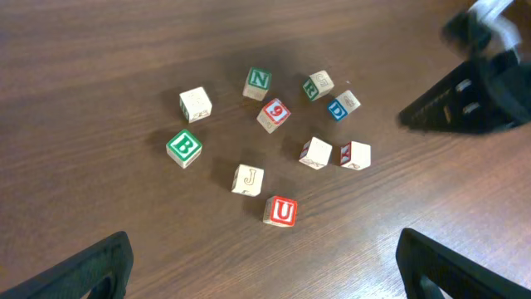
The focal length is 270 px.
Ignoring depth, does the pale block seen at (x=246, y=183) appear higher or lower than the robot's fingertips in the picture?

Higher

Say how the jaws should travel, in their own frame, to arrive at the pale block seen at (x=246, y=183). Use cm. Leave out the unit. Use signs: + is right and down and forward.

-2.3, 10.3, 19.7

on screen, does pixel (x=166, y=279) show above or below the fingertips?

Below

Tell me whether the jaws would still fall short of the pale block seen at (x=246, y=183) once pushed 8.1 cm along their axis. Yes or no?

Yes

